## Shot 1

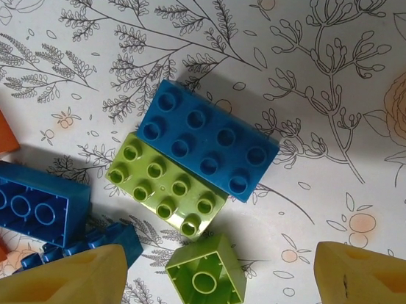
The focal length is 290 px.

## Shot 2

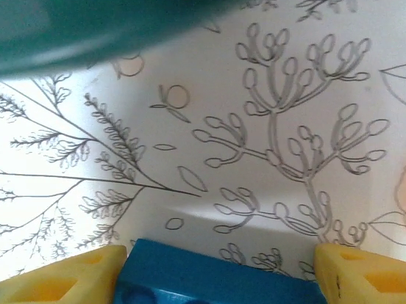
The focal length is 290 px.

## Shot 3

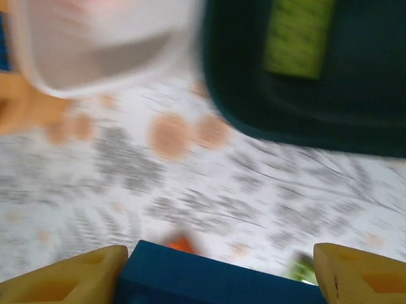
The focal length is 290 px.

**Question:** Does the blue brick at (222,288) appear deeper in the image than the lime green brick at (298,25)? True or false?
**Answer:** false

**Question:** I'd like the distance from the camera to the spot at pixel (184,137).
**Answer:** 24.7 centimetres

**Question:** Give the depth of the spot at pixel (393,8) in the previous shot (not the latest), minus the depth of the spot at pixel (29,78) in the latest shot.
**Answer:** -16.0 centimetres

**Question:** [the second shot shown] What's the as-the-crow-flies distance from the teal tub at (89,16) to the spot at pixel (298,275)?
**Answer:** 10.2 centimetres

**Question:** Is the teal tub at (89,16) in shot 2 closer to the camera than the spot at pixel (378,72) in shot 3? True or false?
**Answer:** true

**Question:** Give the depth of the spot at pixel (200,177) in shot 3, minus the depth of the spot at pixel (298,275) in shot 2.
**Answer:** 14.8 centimetres

